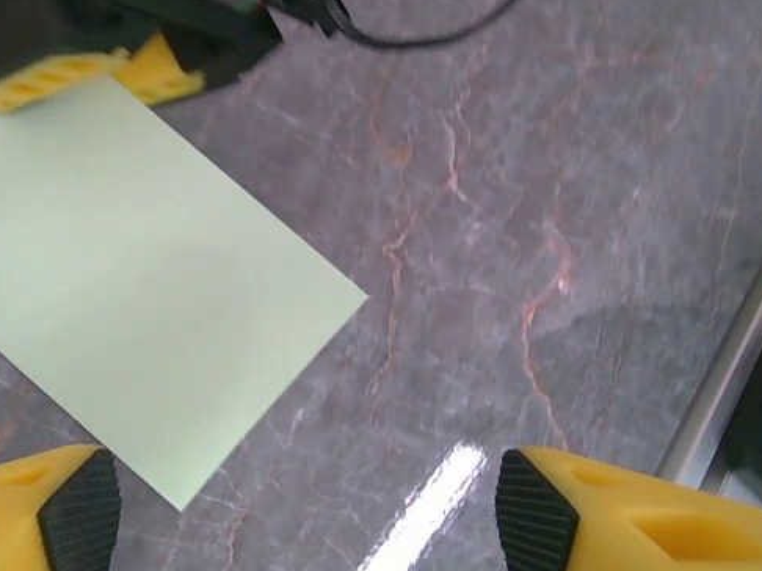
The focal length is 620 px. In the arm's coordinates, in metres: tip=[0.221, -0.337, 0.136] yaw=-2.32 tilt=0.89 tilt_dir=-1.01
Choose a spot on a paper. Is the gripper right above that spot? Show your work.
Paper: pixel (162, 306)
Going straight down, the gripper lands at: (197, 491)
Error right in the image ≈ -0.017 m
Error up in the image ≈ 0.062 m
Image right, in the arm's axes = (cos(yaw), sin(yaw)) = (cos(-2.32), sin(-2.32)) = (-0.681, -0.732)
Image up, in the arm's axes = (-sin(yaw), cos(yaw)) = (0.732, -0.681)
Move = error right * image right + error up * image up = -0.017 * (-0.681, -0.732) + 0.062 * (0.732, -0.681) = (0.057, -0.030) m
New position = tip + move = (0.221, -0.337) + (0.057, -0.030) = (0.278, -0.367) m
Length of the move = sqrt(0.057^2 + (-0.030)^2) = 0.064 m
Lined up (within 0.02 m)? 0.064 >= 0.02, so no
